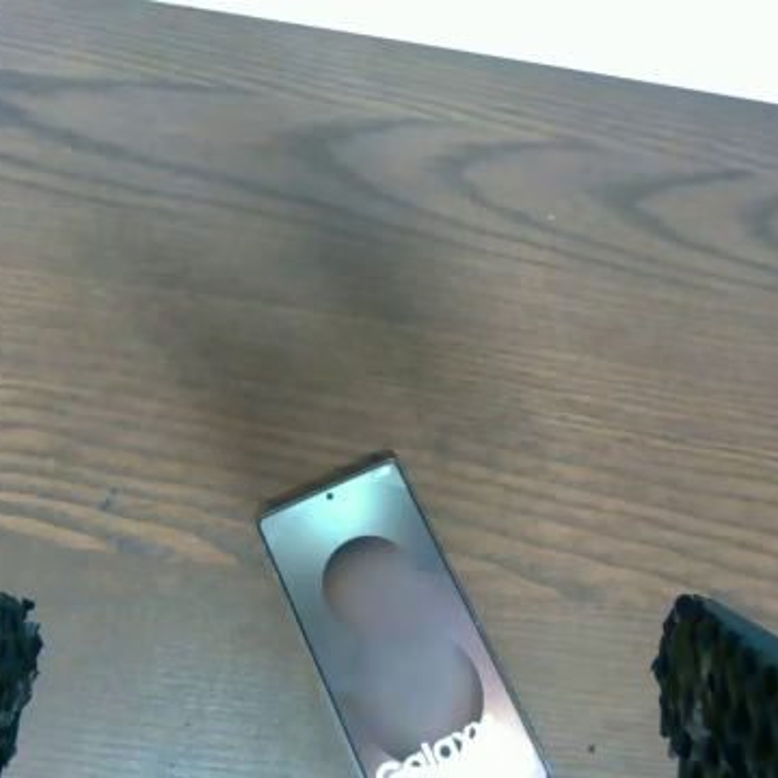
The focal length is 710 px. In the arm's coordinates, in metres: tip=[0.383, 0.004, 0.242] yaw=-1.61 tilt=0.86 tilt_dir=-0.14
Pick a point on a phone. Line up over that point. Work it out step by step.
Phone: at (431, 720)
Spot straight below the gripper: (284, 668)
Error right in the image ≈ 0.067 m
Error up in the image ≈ -0.021 m
Image right, in the arm's axes = (cos(yaw), sin(yaw)) = (cos(-1.61), sin(-1.61)) = (-0.039, -0.999)
Image up, in the arm's axes = (-sin(yaw), cos(yaw)) = (0.999, -0.039)
Move = error right × image right + error up × image up = 0.067 × (-0.039, -0.999) + (-0.021) × (0.999, -0.039) = (-0.024, -0.066) m
Target = tip + move = (0.383, 0.004) + (-0.024, -0.066) = (0.359, -0.062) m
Length of the move = √((-0.024)² + (-0.066)²) = 0.070 m
Lined up to begin with (within 0.02 m)? 0.070 ≥ 0.02, so no
